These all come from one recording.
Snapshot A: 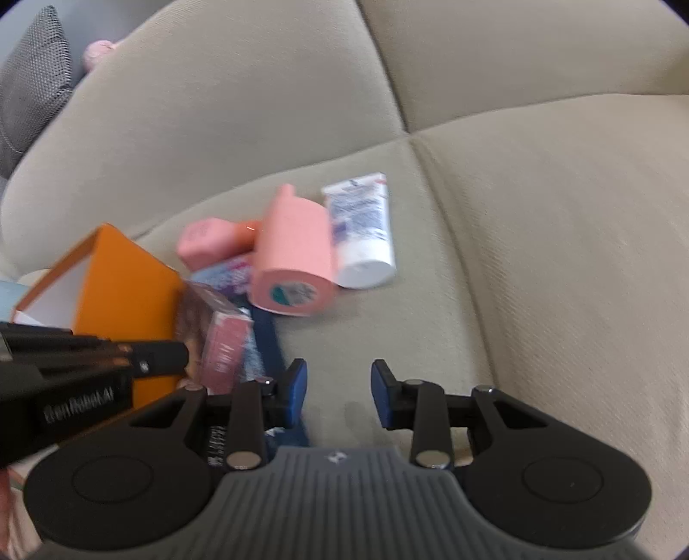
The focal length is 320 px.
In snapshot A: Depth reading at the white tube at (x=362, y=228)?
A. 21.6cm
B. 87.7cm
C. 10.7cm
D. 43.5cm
A
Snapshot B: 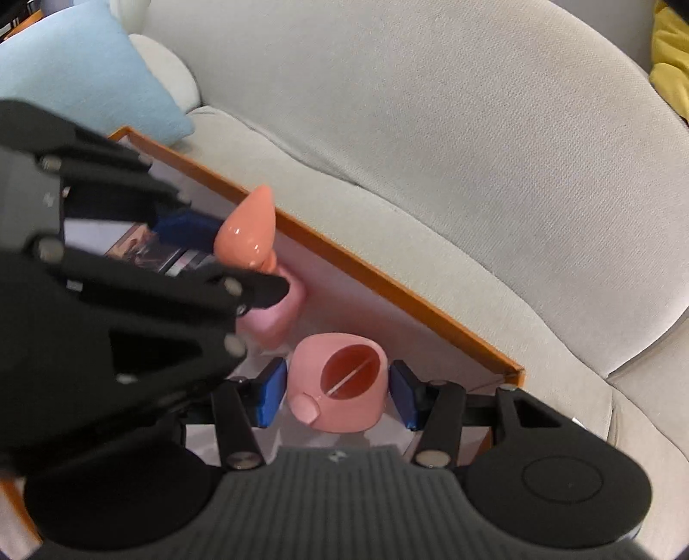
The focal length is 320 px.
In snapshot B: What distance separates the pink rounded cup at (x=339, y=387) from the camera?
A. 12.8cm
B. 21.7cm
A
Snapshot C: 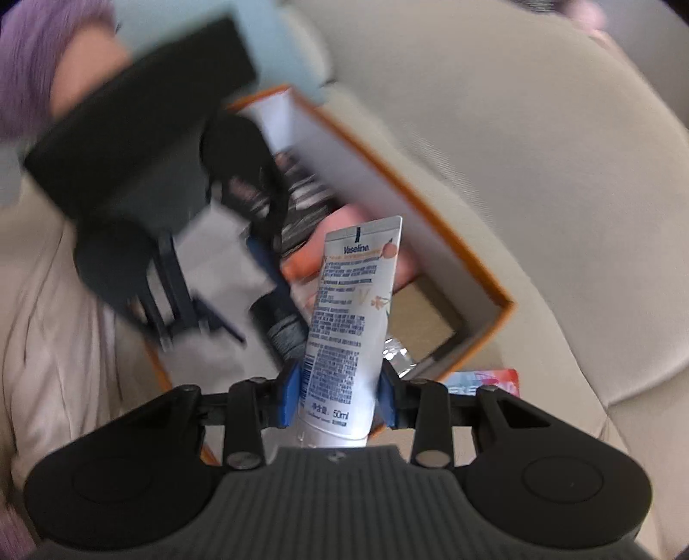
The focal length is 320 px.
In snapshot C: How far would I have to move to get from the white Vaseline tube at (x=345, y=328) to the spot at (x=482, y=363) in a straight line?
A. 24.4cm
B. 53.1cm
A
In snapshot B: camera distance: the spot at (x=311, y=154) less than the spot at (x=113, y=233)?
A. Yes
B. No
B
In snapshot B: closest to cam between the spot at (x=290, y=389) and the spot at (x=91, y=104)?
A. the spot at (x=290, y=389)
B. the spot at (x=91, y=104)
A
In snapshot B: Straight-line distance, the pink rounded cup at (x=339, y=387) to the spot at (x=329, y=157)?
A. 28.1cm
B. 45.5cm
A
